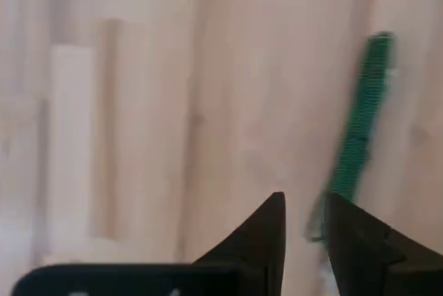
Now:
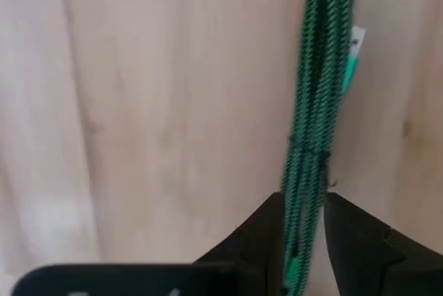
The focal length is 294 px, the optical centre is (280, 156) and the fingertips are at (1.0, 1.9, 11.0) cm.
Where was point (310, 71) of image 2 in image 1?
[358, 93]
